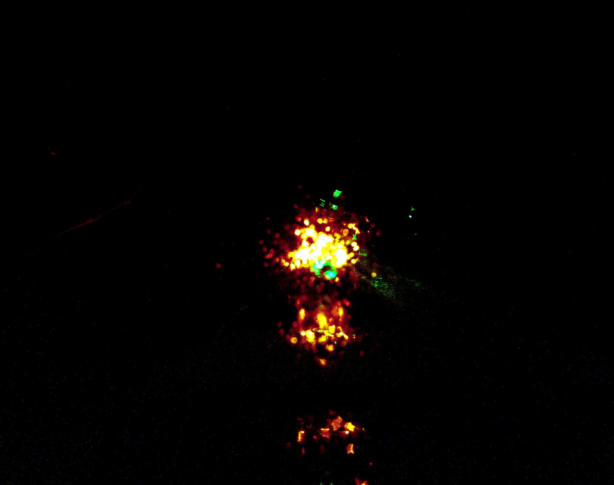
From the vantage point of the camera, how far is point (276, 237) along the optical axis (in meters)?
55.0

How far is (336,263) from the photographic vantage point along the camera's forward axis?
811cm

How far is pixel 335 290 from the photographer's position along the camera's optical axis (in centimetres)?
778

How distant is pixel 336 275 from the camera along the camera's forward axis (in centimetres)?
828

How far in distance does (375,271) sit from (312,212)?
45.2 m

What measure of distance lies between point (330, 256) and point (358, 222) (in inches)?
924

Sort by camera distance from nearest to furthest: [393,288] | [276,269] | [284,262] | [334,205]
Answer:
[393,288] < [276,269] < [284,262] < [334,205]

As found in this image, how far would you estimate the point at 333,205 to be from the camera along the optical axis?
53562 mm

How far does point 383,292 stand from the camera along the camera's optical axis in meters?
6.25

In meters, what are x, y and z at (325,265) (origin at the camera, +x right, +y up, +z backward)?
(0.50, -0.84, -8.06)

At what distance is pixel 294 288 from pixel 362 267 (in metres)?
5.33

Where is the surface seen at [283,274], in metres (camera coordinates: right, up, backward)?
(-1.26, -1.50, -10.57)

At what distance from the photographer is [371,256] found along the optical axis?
15.4 meters

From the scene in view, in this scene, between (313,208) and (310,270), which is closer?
(310,270)

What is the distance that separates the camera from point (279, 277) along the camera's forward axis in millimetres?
9737

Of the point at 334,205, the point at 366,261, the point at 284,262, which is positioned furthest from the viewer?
the point at 334,205

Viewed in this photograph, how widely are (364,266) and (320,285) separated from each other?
488 centimetres

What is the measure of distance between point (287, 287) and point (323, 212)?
47188mm

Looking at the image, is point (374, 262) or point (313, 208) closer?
point (374, 262)

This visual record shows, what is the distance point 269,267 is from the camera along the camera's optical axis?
13955 millimetres

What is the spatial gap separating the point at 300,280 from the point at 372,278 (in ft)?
8.60

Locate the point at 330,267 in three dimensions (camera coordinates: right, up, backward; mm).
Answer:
(670, -920, -8068)

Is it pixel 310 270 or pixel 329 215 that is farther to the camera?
pixel 329 215
